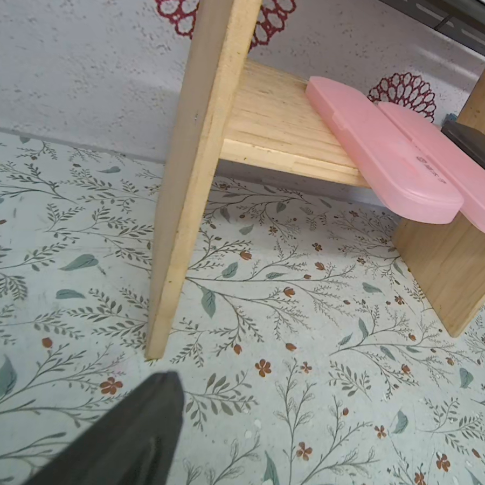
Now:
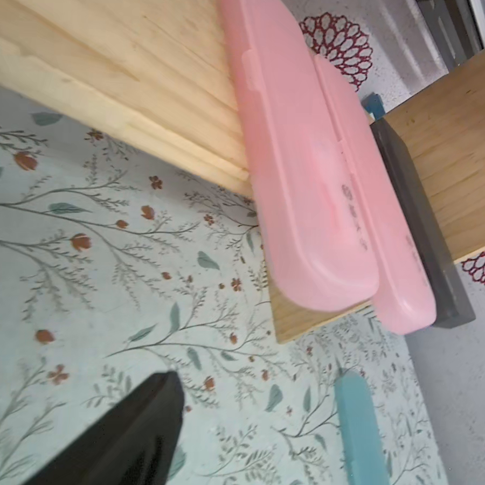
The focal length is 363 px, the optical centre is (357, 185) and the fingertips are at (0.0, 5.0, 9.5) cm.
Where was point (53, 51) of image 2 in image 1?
[262, 144]
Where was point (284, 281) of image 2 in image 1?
[392, 204]
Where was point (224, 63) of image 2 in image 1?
[325, 127]
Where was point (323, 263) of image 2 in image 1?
[416, 190]
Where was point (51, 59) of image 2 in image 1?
[263, 147]
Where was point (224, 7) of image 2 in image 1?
[314, 102]
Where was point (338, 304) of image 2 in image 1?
[435, 213]
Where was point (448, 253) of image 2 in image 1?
out of view
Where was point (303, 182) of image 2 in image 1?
[389, 160]
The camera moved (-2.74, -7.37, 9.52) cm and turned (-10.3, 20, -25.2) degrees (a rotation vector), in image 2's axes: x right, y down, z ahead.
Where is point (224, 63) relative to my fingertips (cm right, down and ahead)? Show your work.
Same point in image 1: (325, 127)
Lens distortion: small
Without the rotation = (325, 127) rotated by (10.3, -20, 25.2) degrees = (235, 11)
Shift in y = 11 − 63 = -52 px
Pixels from centre = 11 − 185 = -174 px
Depth = (focal length × move down − pixels from centre × move ahead) ÷ shift = (363 × (-7.37) − (-174) × 9.52) ÷ (-52) = (-2675.31 − (-1656.48)) ÷ (-52) = -1018.83 ÷ (-52) = 19.6 cm
Right of the camera ≈ -7.1 cm
Down from the camera ≈ -6.2 cm
Offset = (right, down, depth) − fingertips = (-7.1, -6.2, 19.6) − (0.0, 5.0, 9.5) = (-7.1, -11.2, 10.1) cm
Would closing now pinch that exact spot? no
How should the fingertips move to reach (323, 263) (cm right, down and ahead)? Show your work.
Same point in image 1: (416, 190)
Lens distortion: small
Without the rotation = (416, 190) rotated by (10.3, -20, 25.2) degrees = (298, 123)
Shift in y = 123 − 263 = -140 px
Pixels from centre = 123 − 185 = -62 px
Depth = (focal length × move down − pixels from centre × move ahead) ÷ shift = (363 × (-7.37) − (-62) × 9.52) ÷ (-140) = (-2675.31 − (-590.24)) ÷ (-140) = -2085.07 ÷ (-140) = 14.9 cm
Right of the camera ≈ -1.4 cm
Down from the camera ≈ 3.0 cm
Offset = (right, down, depth) − fingertips = (-1.4, 3.0, 14.9) − (0.0, 5.0, 9.5) = (-1.4, -2.0, 5.4) cm
Would closing now pinch that exact spot? no
